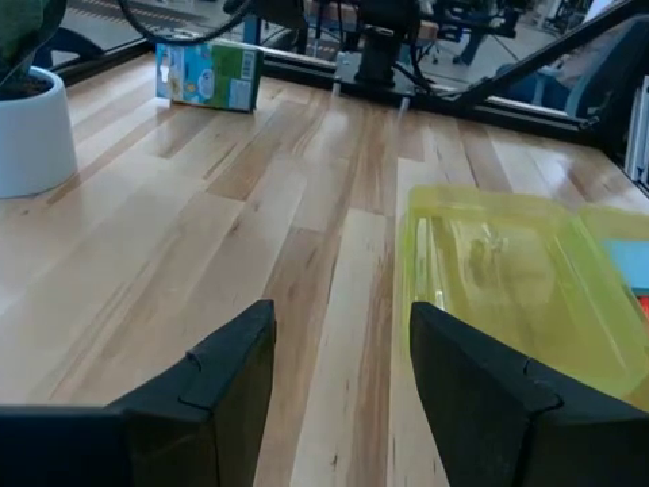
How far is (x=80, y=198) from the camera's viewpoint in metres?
0.336

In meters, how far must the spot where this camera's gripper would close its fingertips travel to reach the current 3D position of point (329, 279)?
0.200

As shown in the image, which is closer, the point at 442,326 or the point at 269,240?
the point at 442,326

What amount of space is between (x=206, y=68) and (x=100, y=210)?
0.862 feet

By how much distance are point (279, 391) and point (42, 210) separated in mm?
228

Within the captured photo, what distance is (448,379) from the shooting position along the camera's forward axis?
8.3 cm

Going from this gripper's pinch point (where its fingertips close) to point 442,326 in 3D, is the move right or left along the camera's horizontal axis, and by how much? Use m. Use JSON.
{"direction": "right", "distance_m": 0.018}

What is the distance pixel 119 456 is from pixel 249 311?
0.063 m

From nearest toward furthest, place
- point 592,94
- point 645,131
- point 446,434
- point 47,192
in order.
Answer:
point 446,434, point 47,192, point 645,131, point 592,94

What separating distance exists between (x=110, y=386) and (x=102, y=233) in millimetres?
134

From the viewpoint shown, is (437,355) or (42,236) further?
(42,236)

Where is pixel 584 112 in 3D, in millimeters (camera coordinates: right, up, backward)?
(408, 205, -697)

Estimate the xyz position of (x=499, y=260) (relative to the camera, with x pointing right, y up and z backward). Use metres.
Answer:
(0.145, -0.014, -0.366)

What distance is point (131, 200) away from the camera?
13.62 inches

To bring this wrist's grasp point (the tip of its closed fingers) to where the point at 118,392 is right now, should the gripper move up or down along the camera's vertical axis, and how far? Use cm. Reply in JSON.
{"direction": "down", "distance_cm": 5.2}

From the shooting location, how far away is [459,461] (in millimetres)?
80

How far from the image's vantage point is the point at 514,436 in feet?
0.207

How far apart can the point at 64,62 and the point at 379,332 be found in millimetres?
536

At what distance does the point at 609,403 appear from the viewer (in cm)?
6.2

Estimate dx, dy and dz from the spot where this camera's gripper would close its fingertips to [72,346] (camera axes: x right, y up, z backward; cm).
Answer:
(-13.9, -3.4, -11.4)

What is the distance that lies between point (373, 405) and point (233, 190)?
9.19 inches

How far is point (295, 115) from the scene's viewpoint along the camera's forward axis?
0.569m

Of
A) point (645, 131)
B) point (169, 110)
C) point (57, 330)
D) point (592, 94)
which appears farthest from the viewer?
point (592, 94)

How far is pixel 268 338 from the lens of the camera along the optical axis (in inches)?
3.49

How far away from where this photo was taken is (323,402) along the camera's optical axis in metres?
0.225

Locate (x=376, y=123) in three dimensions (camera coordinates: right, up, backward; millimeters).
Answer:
(70, 162, -597)

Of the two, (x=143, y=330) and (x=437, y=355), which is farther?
(x=143, y=330)
